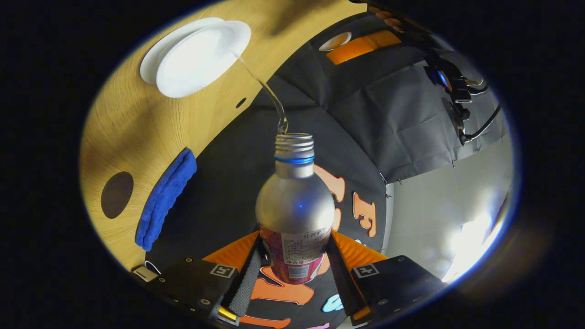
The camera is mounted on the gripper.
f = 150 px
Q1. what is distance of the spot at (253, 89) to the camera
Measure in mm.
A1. 535

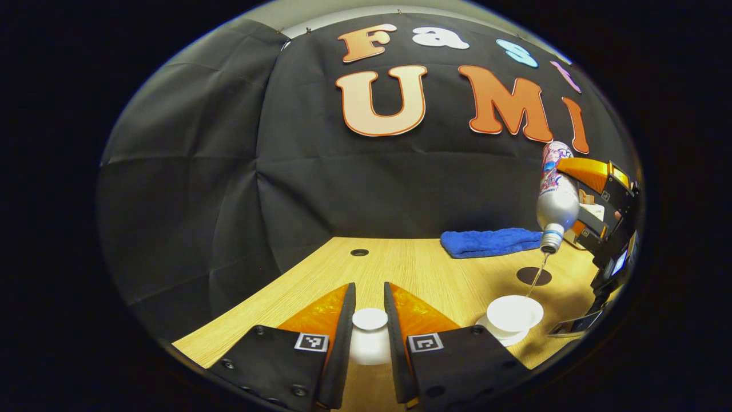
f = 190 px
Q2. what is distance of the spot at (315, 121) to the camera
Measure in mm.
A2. 559

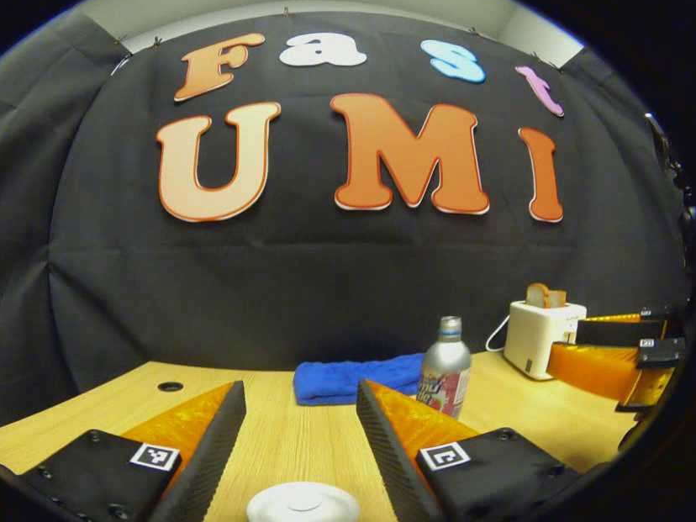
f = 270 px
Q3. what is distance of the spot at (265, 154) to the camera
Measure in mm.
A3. 518

